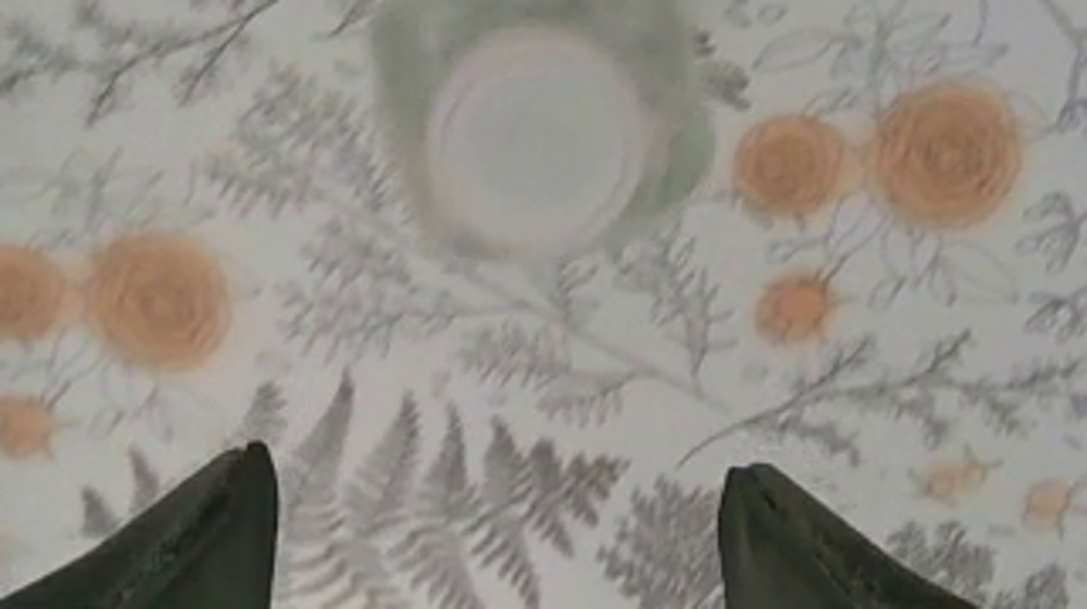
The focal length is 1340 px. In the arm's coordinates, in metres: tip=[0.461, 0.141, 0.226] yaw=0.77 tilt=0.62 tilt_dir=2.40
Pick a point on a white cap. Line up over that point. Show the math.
White cap: pixel (540, 126)
Where the gripper would land: (545, 184)
Offset right in the picture ~ 0.003 m
Offset up in the picture ~ 0.032 m
Picture right, in the arm's axes = (cos(yaw), sin(yaw)) = (cos(0.77), sin(0.77)) = (0.718, 0.696)
Picture up, in the arm's axes = (-sin(yaw), cos(yaw)) = (-0.696, 0.718)
Move = offset right * picture right + offset up * picture up = 0.003 * (0.718, 0.696) + 0.032 * (-0.696, 0.718) = (-0.020, 0.025) m
Goal = tip + move = (0.461, 0.141) + (-0.020, 0.025) = (0.441, 0.166) m
Distance to move = sqrt((-0.020)**2 + 0.025**2) = 0.032 m
Lined up already (within 0.02 m)? 0.032 >= 0.02, so no
